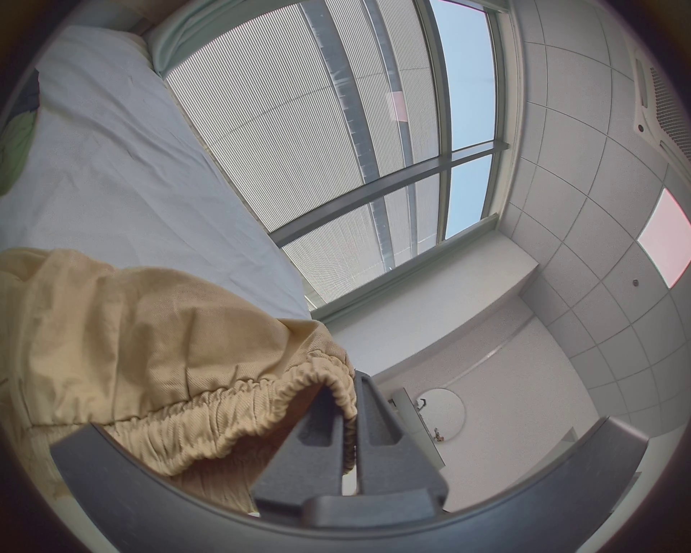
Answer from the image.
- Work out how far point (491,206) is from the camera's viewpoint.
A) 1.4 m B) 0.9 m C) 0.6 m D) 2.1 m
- D
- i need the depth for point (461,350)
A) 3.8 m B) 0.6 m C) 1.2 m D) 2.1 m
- D
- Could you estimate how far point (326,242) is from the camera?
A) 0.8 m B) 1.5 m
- B
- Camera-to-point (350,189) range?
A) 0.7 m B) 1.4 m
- B
